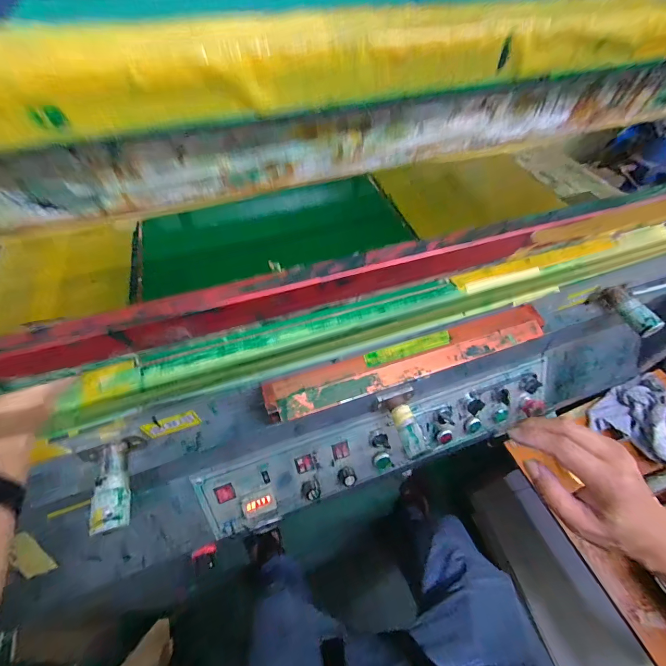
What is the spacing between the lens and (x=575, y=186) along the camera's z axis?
2.189 feet

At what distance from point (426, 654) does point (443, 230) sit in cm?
67.4

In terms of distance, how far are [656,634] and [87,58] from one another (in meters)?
0.891

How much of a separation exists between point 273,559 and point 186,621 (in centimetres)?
25.1

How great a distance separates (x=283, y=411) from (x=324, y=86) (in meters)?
0.338

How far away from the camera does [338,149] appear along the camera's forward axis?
0.150 metres

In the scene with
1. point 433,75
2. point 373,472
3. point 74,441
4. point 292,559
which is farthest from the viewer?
point 292,559

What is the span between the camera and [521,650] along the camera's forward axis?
0.490 metres

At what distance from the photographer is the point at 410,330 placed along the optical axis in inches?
18.90

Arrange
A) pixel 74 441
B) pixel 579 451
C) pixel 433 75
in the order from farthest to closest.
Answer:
1. pixel 74 441
2. pixel 579 451
3. pixel 433 75

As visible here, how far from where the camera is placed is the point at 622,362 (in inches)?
25.59

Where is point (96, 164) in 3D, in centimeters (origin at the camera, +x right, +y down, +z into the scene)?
(-8.7, -6.2, 12.7)

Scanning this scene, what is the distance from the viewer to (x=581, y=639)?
85.9 centimetres

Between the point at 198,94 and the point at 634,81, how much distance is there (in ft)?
0.735

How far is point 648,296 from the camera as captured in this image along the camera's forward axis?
619mm

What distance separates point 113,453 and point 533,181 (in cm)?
84.0

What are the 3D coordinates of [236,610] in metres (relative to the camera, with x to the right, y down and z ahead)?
(-0.262, 0.765, 0.988)

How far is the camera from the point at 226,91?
11.2 centimetres

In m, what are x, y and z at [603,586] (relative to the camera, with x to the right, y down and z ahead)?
(0.450, 0.417, 0.565)

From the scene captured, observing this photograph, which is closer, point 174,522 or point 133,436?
point 133,436

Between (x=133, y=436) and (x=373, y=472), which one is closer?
(x=133, y=436)

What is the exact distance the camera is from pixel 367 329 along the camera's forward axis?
0.468 m

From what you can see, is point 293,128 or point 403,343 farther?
point 403,343
